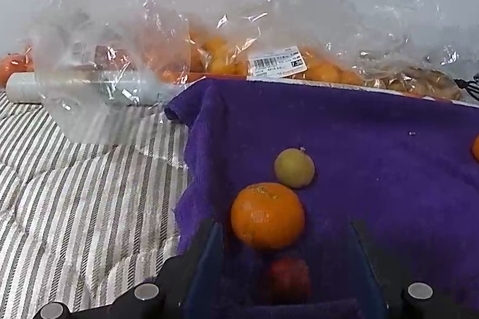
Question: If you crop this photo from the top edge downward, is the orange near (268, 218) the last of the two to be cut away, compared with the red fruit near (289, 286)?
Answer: no

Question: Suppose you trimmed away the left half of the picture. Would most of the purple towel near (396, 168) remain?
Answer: yes

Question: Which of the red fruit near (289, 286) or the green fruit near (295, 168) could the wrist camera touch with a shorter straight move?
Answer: the red fruit

